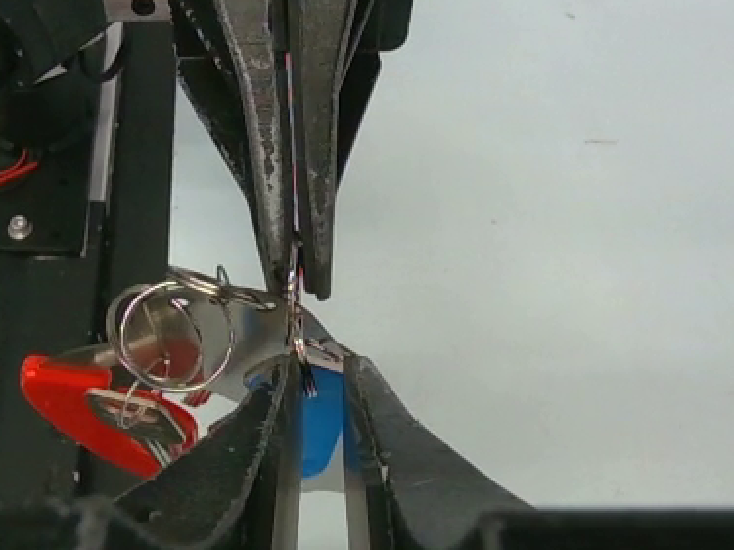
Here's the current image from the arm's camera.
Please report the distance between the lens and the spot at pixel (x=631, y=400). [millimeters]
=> 469 millimeters
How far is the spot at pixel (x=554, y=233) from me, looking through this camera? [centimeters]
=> 52.4 centimeters
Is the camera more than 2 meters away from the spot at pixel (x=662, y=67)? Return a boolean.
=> false
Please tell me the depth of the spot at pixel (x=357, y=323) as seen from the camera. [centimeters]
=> 46.1 centimeters
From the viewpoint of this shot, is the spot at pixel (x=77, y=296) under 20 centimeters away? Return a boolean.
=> false
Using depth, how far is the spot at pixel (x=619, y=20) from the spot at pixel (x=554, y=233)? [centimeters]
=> 24.3 centimeters
